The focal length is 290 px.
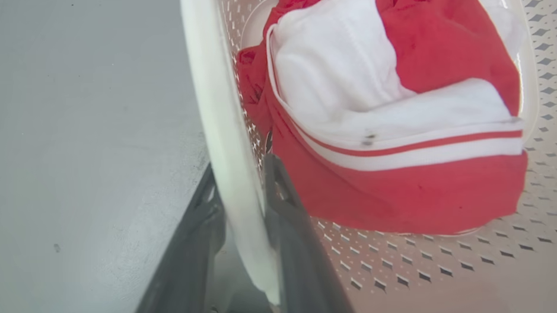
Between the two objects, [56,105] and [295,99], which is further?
[56,105]

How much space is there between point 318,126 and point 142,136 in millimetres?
310

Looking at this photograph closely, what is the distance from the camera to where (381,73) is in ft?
0.541

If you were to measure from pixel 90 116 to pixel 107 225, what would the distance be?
0.157 m

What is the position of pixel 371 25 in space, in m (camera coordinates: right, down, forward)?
(0.051, -0.073, 0.163)

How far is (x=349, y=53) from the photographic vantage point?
164 millimetres

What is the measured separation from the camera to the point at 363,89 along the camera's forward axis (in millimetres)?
165

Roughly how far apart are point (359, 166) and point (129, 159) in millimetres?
341

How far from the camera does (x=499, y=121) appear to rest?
5.86 inches

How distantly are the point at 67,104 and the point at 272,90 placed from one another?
1.160 ft

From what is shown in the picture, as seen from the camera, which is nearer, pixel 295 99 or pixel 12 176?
pixel 295 99

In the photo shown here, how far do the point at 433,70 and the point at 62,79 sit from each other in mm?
448

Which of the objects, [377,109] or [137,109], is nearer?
[377,109]

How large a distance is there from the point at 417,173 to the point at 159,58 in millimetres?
359

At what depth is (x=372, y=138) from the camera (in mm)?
155

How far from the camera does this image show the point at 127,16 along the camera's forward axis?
0.383 meters

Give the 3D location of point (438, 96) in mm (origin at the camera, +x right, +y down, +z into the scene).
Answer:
(82, -31, 154)

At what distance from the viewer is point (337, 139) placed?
0.158 m

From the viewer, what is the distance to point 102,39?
0.381 meters

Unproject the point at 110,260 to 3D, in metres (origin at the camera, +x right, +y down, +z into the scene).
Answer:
(-0.240, 0.150, 0.401)

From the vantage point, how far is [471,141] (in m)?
0.150
